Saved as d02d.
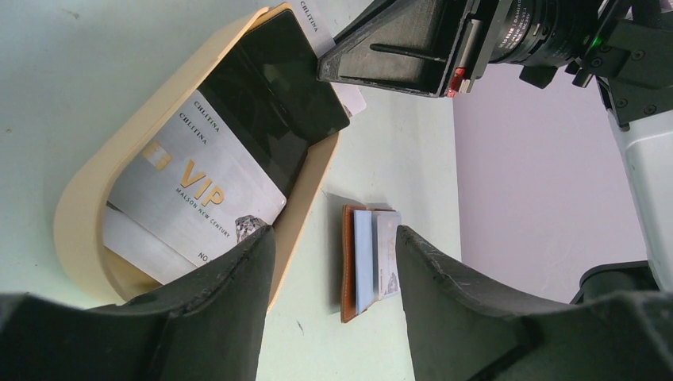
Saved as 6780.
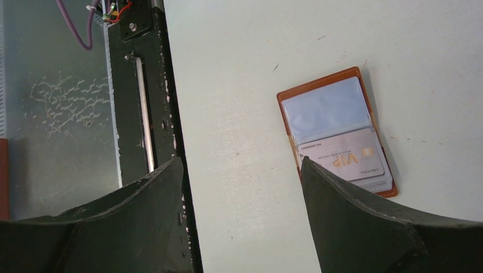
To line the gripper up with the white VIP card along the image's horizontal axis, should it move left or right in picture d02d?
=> left
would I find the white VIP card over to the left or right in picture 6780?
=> right
